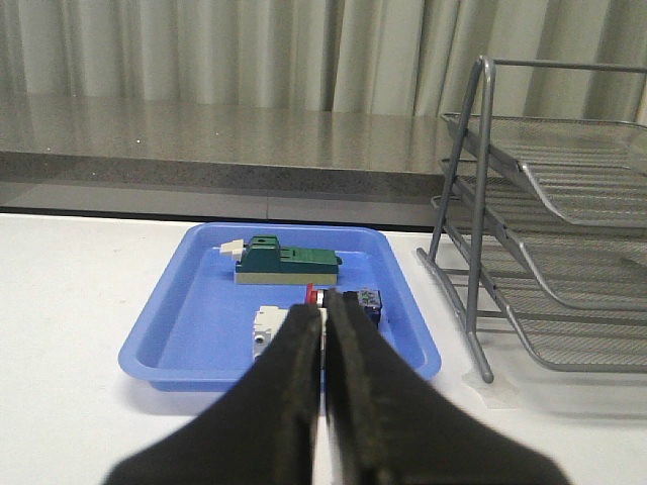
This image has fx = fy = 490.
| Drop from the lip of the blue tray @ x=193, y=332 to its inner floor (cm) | 3 cm |
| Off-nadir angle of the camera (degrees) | 67 degrees |
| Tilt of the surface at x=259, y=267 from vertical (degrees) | 3 degrees |
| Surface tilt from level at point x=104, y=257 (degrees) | 0 degrees |
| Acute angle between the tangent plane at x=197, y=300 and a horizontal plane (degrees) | 1 degree |
